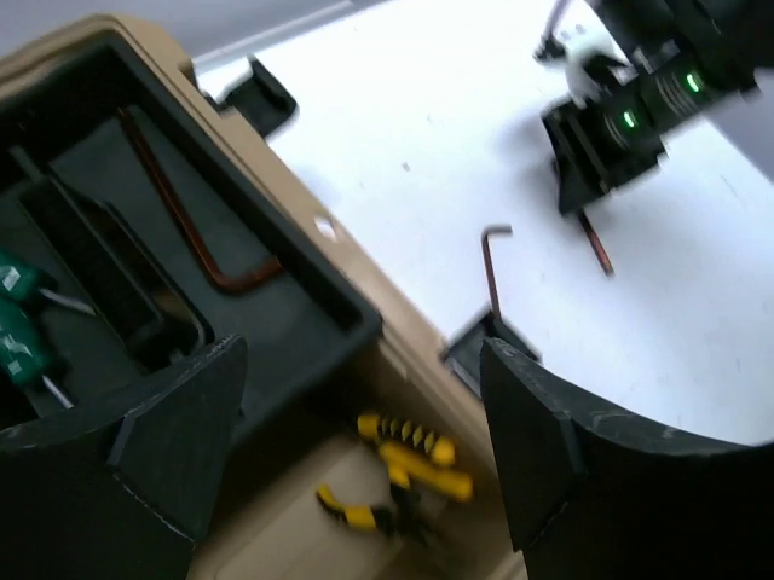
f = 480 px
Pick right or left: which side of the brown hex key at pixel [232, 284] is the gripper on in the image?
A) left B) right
B)
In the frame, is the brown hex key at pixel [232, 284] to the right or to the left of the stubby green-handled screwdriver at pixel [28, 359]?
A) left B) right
B)
